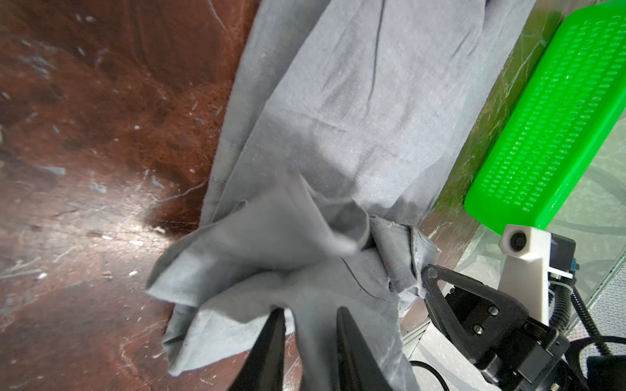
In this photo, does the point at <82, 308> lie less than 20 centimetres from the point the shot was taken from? Yep.
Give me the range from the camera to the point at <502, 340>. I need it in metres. The depth is 0.192 metres.
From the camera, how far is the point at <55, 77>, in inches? Looks like 3.0 inches.
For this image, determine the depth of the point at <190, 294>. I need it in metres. The point at <190, 294> sits about 0.108 metres away.
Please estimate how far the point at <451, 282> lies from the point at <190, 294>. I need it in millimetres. Approximately 220 millimetres.
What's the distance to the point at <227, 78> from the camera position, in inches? That's 4.1 inches.
